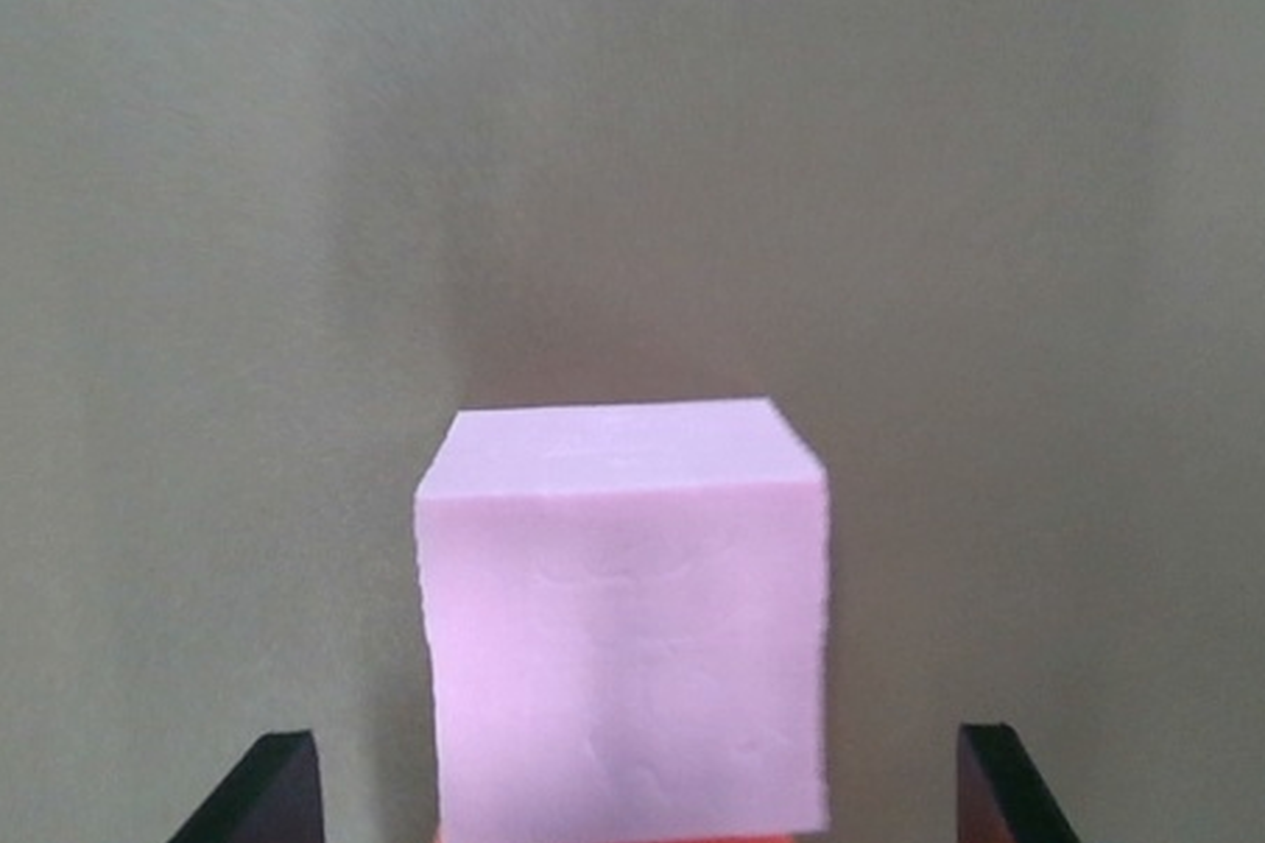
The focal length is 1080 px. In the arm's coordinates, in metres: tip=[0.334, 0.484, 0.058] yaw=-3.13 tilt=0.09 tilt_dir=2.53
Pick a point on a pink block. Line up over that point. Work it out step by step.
Pink block: at (621, 556)
Where the gripper would land: (639, 746)
Error right in the picture ≈ -0.003 m
Error up in the picture ≈ 0.030 m
Picture right, in the arm's axes = (cos(yaw), sin(yaw)) = (cos(-3.13), sin(-3.13)) = (-1.000, -0.012)
Picture up, in the arm's axes = (-sin(yaw), cos(yaw)) = (0.012, -1.000)
Move = error right * picture right + error up * picture up = -0.003 * (-1.000, -0.012) + 0.030 * (0.012, -1.000) = (0.003, -0.030) m
Target = tip + move = (0.334, 0.484) + (0.003, -0.030) = (0.337, 0.454) m
Length of the move = sqrt(0.003^2 + (-0.030)^2) = 0.030 m
Lined up already (within 0.02 m)? 0.030 >= 0.02, so no
